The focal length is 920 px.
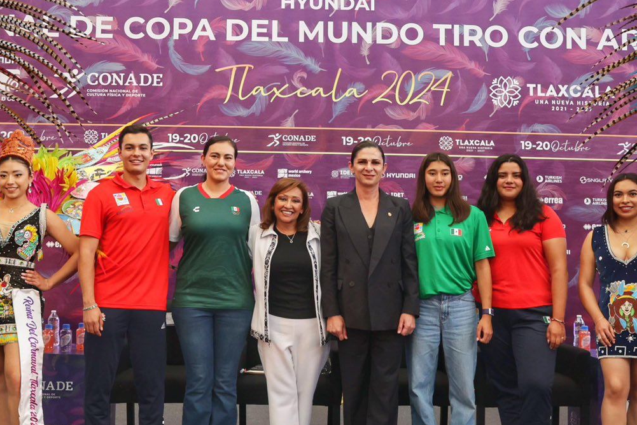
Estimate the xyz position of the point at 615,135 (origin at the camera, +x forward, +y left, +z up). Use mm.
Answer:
(5907, -1913, 496)

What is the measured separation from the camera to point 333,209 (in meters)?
3.87

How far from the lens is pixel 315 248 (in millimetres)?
3914

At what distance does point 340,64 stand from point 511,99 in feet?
3.67

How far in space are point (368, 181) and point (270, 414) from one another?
1.06 m

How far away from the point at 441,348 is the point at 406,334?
1.43 feet

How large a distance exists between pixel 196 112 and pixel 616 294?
2.97m

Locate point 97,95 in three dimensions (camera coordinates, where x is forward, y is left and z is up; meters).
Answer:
(5.72, 1.38, 0.73)

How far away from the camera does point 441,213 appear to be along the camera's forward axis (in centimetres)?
393

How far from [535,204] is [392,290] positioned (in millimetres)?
739

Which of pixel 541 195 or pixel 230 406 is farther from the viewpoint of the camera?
pixel 541 195

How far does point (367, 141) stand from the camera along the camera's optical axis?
12.8 ft

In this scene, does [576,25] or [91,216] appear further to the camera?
[576,25]

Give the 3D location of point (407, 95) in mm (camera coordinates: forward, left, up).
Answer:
(5857, -569, 743)

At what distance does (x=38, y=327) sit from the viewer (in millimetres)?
3785

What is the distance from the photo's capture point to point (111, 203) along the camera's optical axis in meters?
3.83

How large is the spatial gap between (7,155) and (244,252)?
41.4 inches

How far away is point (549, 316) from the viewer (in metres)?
3.93

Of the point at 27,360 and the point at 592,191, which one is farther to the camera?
the point at 592,191

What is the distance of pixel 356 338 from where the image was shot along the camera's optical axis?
3.82m

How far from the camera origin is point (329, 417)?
4220mm
